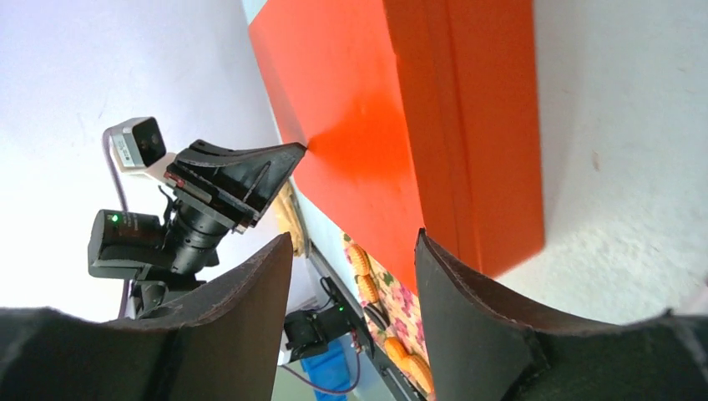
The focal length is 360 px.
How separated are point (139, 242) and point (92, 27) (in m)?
0.473

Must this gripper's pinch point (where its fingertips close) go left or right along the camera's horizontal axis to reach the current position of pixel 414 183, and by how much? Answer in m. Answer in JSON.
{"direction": "right", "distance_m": 0.029}

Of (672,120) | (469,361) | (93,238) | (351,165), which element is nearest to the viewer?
(469,361)

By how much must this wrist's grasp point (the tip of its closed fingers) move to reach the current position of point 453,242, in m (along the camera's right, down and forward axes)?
(0.051, 0.005, 0.034)

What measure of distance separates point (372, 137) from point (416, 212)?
47mm

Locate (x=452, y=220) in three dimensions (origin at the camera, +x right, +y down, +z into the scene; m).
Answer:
(0.048, 0.010, 0.179)

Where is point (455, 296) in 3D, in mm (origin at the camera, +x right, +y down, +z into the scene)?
(25, 24, 90)

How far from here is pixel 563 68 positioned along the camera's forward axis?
0.164 metres

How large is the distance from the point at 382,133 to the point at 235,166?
223 mm

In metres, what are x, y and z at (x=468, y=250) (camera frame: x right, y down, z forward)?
(0.058, 0.026, 0.188)

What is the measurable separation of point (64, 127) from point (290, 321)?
21.45 inches

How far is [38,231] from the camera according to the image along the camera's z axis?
0.693 meters

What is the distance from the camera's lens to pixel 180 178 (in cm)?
34.2

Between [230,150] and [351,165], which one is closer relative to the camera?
[351,165]

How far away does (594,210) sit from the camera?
0.177 m

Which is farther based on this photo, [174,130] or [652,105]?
[174,130]

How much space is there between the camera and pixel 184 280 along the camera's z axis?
1.350 feet

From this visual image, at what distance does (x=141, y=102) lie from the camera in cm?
68.3

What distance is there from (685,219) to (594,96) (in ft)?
0.200

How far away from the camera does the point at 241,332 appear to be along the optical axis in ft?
0.273

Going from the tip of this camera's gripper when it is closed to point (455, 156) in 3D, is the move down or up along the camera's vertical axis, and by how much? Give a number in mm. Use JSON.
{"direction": "up", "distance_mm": 37}

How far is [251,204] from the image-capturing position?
0.365m

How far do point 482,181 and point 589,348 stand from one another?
0.143 metres

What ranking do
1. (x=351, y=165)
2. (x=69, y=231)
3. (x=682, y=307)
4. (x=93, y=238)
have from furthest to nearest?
(x=69, y=231) → (x=93, y=238) → (x=351, y=165) → (x=682, y=307)

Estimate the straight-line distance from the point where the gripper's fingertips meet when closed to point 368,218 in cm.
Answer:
9.8

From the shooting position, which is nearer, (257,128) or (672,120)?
(672,120)

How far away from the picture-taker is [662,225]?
15.1 cm
